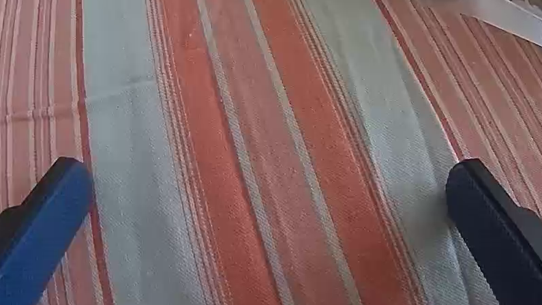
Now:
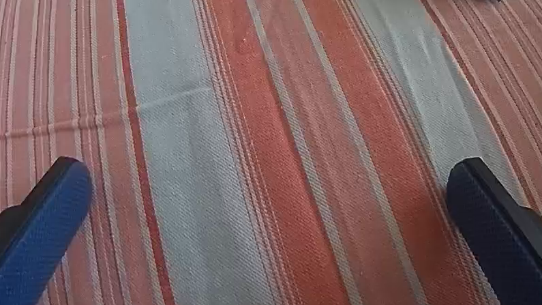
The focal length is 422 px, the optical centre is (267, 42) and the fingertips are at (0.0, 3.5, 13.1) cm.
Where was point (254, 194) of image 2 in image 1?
[189, 185]
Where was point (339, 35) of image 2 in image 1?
[285, 30]
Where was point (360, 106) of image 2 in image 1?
[300, 101]
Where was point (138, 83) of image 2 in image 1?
[89, 77]
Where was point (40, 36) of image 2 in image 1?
[5, 32]
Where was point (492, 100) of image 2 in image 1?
[442, 98]
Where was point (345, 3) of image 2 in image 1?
[294, 0]
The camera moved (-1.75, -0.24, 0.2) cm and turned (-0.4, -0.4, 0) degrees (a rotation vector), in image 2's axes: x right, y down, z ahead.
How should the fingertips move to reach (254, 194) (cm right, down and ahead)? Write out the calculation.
Match in image 1: (189, 185)
Lens distortion: small
With the camera's turn undone = (189, 185) rotated by (0.4, 0.4, 0) degrees = (192, 182)
Shift in x = 192 - 254 = -62 px
Pixels from centre = 192 - 267 = -75 px
Depth = (focal length · move right - pixels from centre · move ahead) / shift = (422 · (-1.75) - (-75) · 0.2) / (-62) = (-738.5 - (-15)) / (-62) = -723.5 / (-62) = 11.7 cm
Right of the camera ≈ -0.4 cm
Down from the camera ≈ 4.4 cm
From the fingertips = (right, down, depth) - fingertips = (-0.4, 4.4, 11.7) - (0.0, 3.5, 13.1) = (-0.4, 0.9, -1.4) cm
If I closed now, would that point be between the fingertips? yes
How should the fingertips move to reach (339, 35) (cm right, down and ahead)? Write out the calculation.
Match in image 1: (285, 30)
Lens distortion: small
With the camera's turn undone = (285, 30) rotated by (0.4, 0.4, 0) degrees = (288, 27)
Shift in x = 288 - 339 = -51 px
Pixels from centre = 288 - 267 = 21 px
Depth = (focal length · move right - pixels from centre · move ahead) / shift = (422 · (-1.75) - 21 · 0.2) / (-51) = (-738.5 - 4.2) / (-51) = -742.7 / (-51) = 14.6 cm
Right of the camera = (x - centre x) · depth / focal length = (339 - 267) · 14.6 / 422 = 2.5 cm
Down from the camera = (y - centre y) · depth / focal length = (35 - 42) · 14.6 / 422 = -0.2 cm
From the fingertips = (right, down, depth) - fingertips = (2.5, -0.2, 14.6) - (0.0, 3.5, 13.1) = (2.5, -3.7, 1.5) cm
If I closed now, would that point be between the fingertips? no
